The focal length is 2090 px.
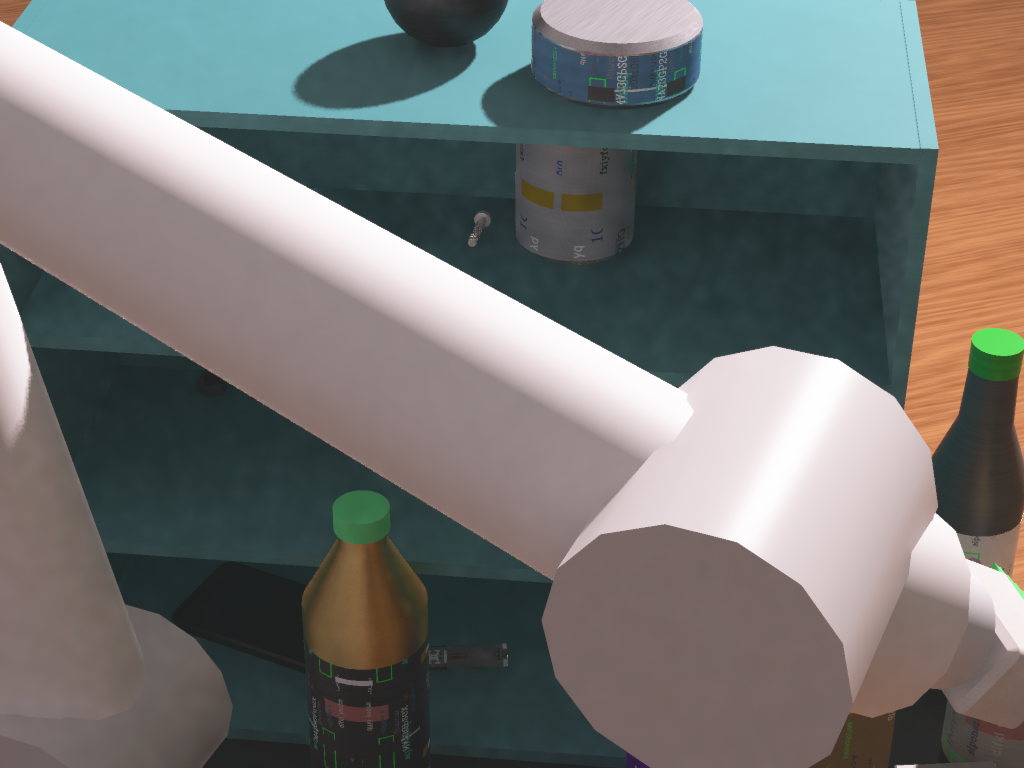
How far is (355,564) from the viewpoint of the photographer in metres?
1.098

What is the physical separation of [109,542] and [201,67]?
28.1cm

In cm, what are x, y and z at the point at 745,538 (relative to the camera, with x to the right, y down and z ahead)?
(7.1, 4.7, 63.2)

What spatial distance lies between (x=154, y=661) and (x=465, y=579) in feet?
1.031

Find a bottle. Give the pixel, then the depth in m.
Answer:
(366, 646), 1.104 m

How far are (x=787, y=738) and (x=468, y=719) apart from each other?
604mm

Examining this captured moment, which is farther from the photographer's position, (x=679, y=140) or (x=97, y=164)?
(x=679, y=140)

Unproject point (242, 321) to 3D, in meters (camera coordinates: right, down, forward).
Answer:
(-0.098, -0.023, 0.757)

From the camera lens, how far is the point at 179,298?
77.3cm

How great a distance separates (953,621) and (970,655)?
42mm

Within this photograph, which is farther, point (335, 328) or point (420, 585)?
point (420, 585)

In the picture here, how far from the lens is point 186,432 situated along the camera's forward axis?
126.1 centimetres

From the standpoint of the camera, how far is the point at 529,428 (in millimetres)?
701

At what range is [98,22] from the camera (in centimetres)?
110.7

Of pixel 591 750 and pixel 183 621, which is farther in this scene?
pixel 183 621

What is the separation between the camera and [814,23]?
111.4 cm

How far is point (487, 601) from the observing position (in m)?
1.341

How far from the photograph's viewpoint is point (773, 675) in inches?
25.60
